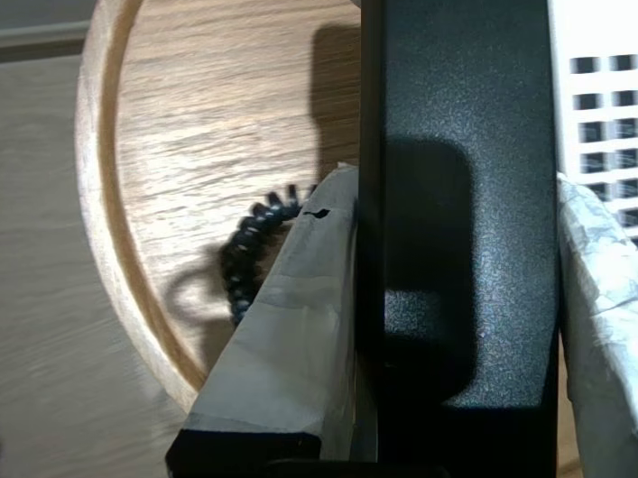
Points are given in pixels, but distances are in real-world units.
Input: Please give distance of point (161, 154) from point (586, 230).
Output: 24.2 cm.
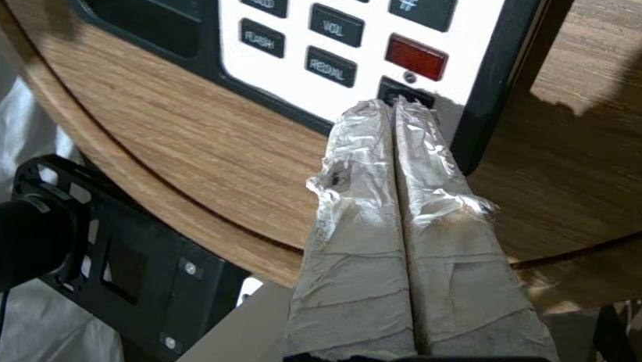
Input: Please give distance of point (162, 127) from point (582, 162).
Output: 17.1 cm.
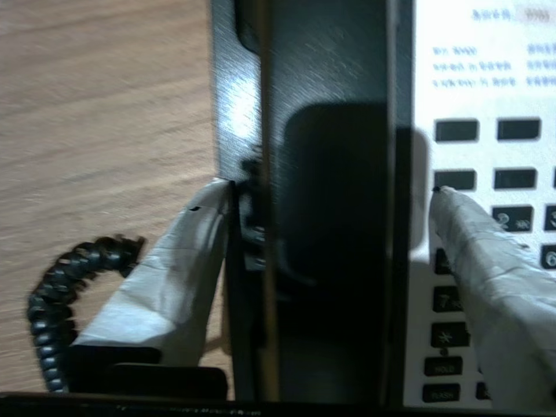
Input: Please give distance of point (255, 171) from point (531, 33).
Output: 11.0 cm.
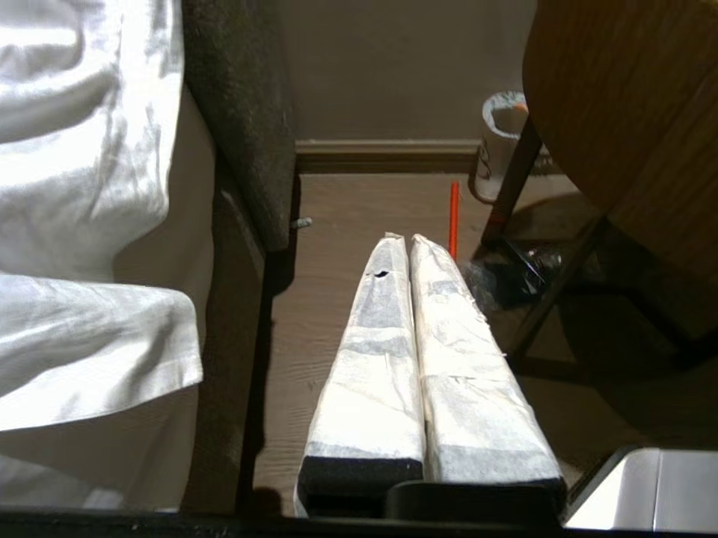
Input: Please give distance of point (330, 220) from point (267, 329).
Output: 24.6 cm.
